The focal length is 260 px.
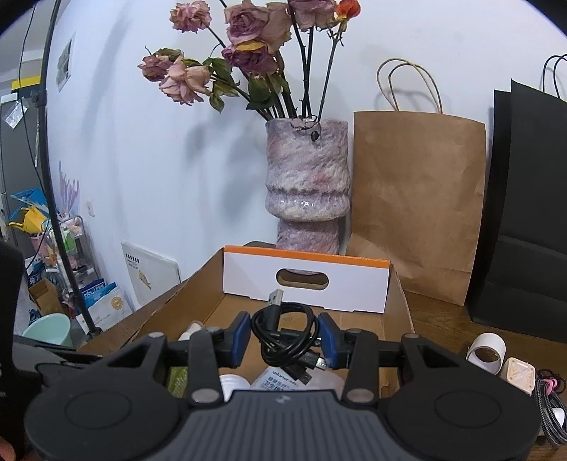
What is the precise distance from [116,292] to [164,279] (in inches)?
20.83

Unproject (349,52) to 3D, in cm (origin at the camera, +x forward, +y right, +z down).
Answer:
(34.1, 11.0, -34.3)

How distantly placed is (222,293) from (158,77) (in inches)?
16.15

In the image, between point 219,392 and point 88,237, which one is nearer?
point 219,392

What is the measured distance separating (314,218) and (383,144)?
6.01 inches

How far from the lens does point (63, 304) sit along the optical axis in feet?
4.16

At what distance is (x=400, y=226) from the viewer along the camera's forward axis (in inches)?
14.00

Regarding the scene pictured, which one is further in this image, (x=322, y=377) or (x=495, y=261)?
(x=495, y=261)

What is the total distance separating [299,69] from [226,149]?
24.5 centimetres

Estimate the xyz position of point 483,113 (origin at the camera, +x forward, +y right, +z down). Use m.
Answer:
(0.274, 0.306, -0.218)

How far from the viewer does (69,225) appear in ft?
3.84

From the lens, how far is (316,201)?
1.190 feet

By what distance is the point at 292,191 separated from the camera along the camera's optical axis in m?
0.36

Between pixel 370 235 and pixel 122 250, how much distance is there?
105.5 centimetres

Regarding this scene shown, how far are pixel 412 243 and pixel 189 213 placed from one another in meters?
0.57

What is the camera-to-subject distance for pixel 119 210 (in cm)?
92.7

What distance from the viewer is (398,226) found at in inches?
14.15

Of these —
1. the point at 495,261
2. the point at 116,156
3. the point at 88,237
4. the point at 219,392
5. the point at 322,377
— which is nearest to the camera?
the point at 219,392

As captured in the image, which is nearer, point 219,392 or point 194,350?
point 219,392

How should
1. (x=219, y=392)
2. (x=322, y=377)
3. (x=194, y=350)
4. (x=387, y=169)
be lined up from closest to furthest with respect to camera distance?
1. (x=219, y=392)
2. (x=194, y=350)
3. (x=322, y=377)
4. (x=387, y=169)

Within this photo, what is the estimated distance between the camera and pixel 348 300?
32.9 cm

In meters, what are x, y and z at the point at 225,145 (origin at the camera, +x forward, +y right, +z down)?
(0.550, -0.135, -0.248)

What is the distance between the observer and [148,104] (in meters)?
0.63
